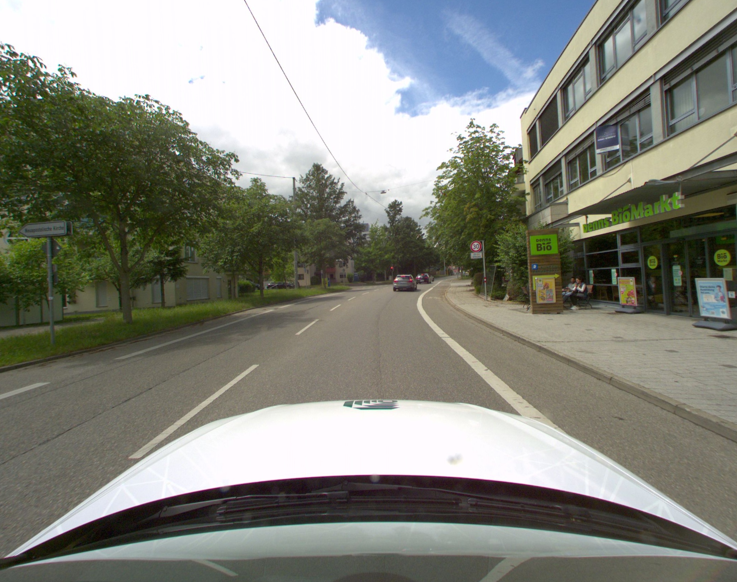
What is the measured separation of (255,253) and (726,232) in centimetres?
2130

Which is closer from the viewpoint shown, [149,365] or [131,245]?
[149,365]

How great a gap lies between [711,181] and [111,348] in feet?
50.1

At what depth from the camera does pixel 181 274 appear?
22587mm

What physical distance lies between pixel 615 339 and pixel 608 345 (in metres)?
0.85

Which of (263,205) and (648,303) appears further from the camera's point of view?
(263,205)

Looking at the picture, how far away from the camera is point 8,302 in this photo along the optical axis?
50.2 ft

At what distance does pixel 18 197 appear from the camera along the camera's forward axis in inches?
397

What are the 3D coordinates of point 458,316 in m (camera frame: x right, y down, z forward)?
(3.39, 0.92, 12.55)

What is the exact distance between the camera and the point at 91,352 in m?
8.14

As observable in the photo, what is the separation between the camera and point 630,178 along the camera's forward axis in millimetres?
11017

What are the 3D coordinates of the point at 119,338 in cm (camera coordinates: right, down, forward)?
(-704, 132, 936)

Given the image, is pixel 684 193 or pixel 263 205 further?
pixel 263 205

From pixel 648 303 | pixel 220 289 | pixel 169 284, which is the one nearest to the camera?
pixel 648 303

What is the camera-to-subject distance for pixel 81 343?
8627mm

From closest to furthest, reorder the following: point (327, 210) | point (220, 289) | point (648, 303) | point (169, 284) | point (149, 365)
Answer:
point (149, 365) → point (648, 303) → point (169, 284) → point (220, 289) → point (327, 210)

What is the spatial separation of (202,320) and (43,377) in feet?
25.2

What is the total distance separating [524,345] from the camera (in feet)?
24.0

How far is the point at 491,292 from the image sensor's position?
60.4ft

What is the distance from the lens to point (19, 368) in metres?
6.85

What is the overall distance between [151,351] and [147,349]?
1.36 feet

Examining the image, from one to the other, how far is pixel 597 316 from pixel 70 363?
1398 centimetres

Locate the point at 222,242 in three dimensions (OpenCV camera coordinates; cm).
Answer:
(-916, -303, 2058)
